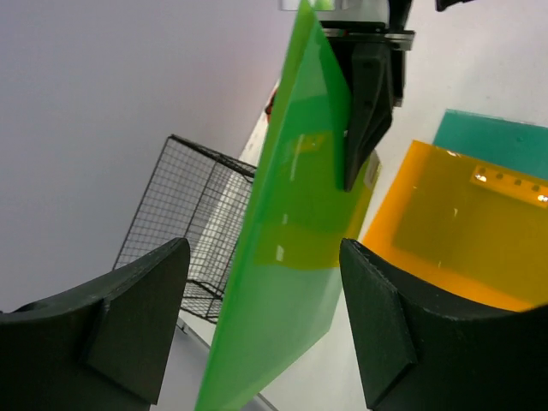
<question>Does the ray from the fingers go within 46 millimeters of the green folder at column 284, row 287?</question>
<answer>no</answer>
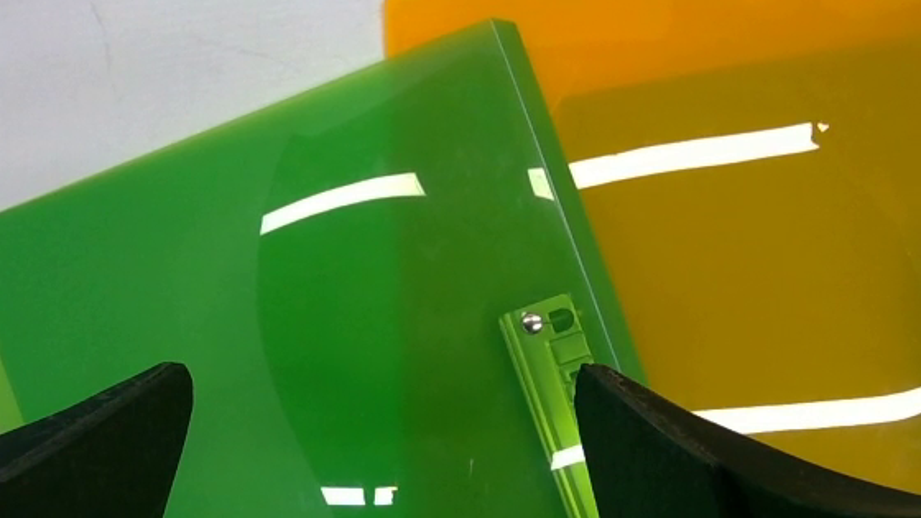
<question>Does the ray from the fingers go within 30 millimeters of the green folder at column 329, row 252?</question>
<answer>no</answer>
